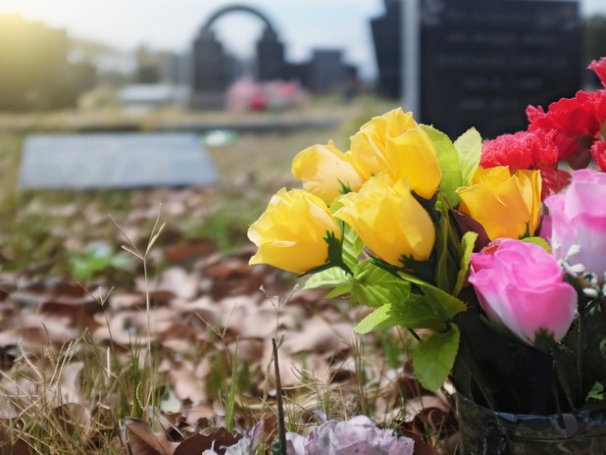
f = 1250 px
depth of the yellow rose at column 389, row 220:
0.815 metres
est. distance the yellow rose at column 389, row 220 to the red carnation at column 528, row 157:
0.140 metres
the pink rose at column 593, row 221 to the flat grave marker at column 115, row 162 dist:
3.443 metres
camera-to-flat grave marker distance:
4.116 metres
